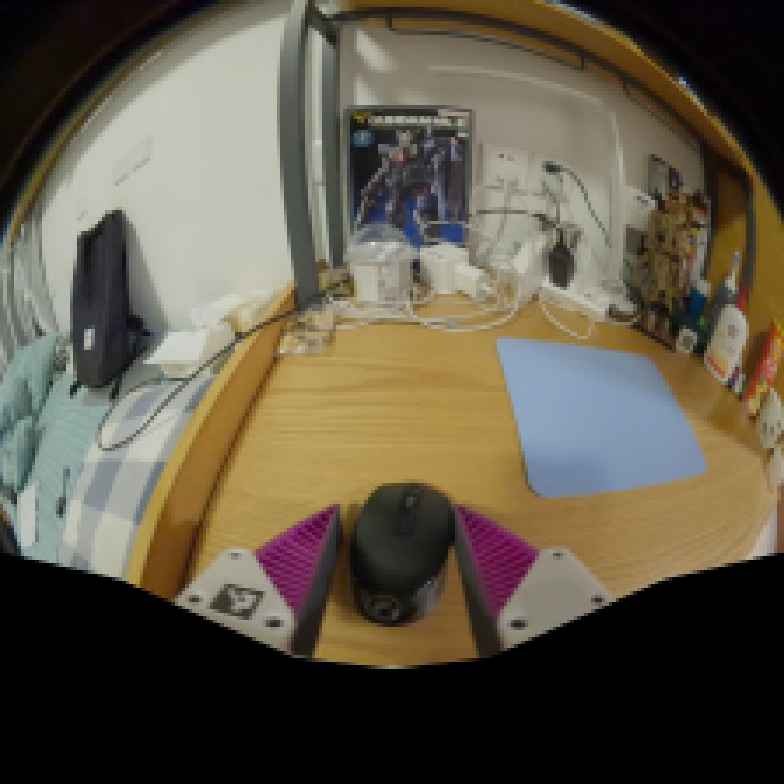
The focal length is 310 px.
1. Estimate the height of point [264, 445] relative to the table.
0.000 meters.
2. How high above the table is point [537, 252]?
0.084 meters.
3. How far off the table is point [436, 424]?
0.000 meters.
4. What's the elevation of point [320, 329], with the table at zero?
0.016 meters.
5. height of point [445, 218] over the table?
0.104 meters.
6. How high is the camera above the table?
0.208 meters.
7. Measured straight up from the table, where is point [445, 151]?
0.221 meters.
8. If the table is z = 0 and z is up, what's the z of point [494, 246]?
0.042 meters.
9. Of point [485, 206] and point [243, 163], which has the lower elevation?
Point [485, 206].
